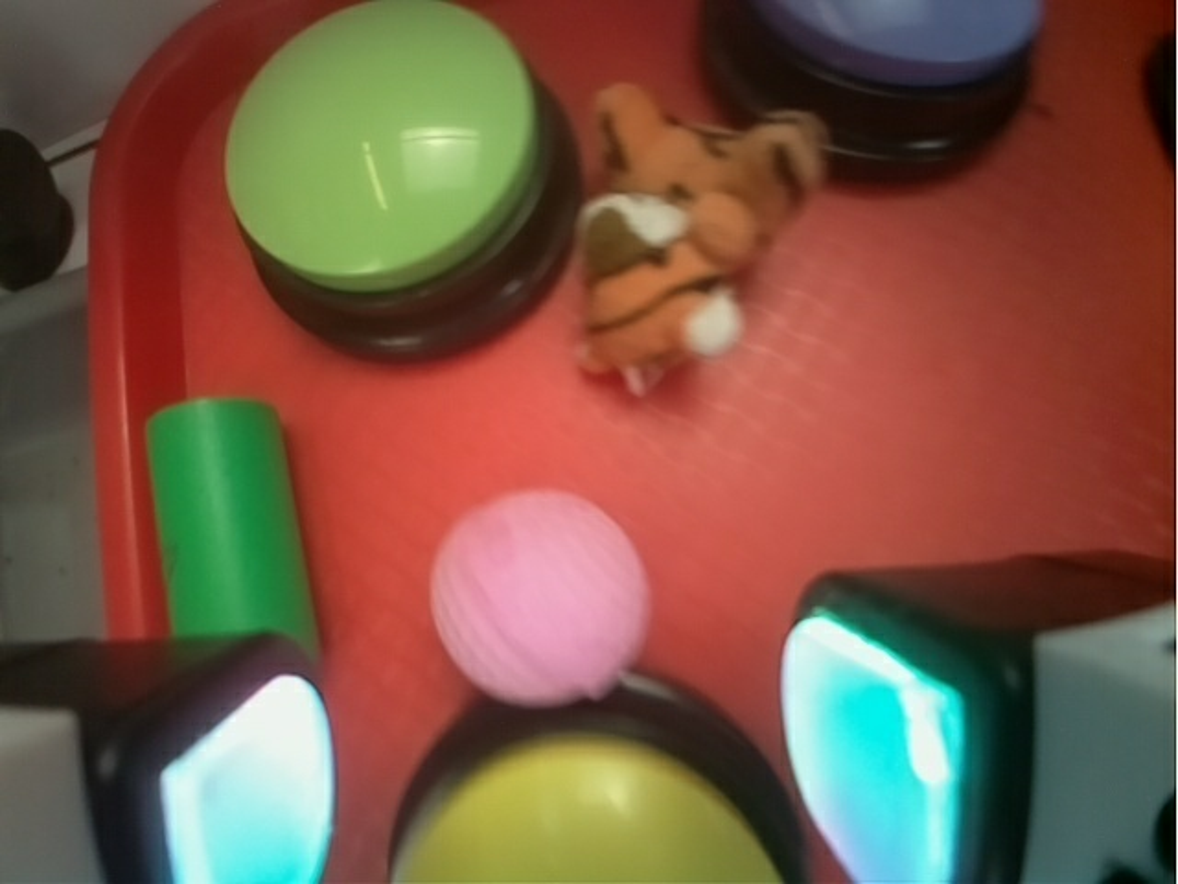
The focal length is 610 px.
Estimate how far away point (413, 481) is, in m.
0.152
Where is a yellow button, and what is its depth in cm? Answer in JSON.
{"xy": [589, 813], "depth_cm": 10.0}
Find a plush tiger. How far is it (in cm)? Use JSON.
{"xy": [674, 242], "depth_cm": 11.9}
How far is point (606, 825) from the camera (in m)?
0.099
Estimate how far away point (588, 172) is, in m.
0.160
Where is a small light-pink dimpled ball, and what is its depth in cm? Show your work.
Pixel: (538, 595)
Opposite edges: (431, 597), (648, 597)
Span in pixels = 648 - 431 = 217 px
Physical span ~ 4.1 cm
Distance = focal length * physical span / span in pixels = 610 * 4.1 / 217 = 11.5 cm
